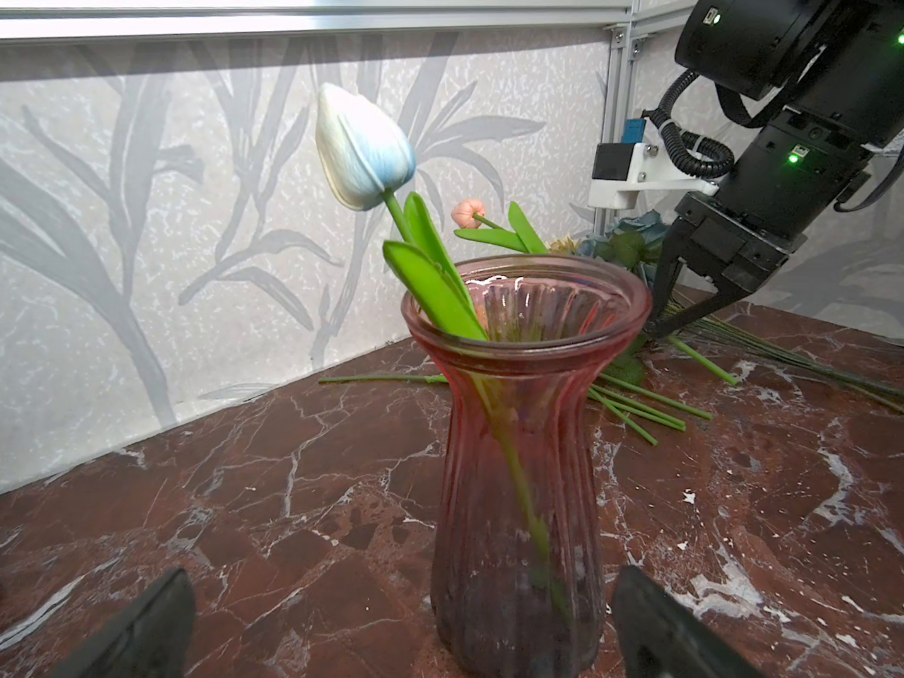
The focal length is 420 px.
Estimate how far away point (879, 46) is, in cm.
21.9
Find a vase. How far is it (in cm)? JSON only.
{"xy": [562, 309], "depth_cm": 20.9}
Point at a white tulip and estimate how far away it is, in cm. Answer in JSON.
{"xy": [368, 159], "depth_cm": 15.7}
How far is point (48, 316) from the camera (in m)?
0.451
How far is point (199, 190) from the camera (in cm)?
48.7
